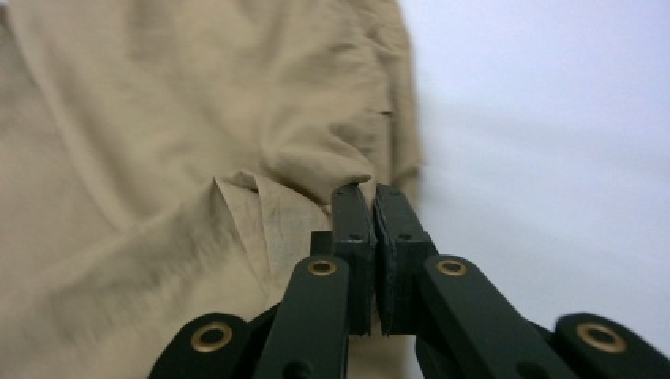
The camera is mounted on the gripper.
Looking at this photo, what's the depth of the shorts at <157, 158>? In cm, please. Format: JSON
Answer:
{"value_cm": 15.3}
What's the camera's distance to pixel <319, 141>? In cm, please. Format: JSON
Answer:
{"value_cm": 14.4}
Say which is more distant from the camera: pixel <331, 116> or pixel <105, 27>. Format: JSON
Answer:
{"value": "pixel <105, 27>"}
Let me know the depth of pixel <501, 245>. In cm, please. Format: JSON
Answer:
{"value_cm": 14.1}
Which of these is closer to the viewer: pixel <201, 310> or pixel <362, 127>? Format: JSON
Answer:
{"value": "pixel <201, 310>"}
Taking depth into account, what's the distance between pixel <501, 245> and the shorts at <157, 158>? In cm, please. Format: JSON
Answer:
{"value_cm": 15.4}
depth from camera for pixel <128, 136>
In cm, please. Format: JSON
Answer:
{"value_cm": 16.0}
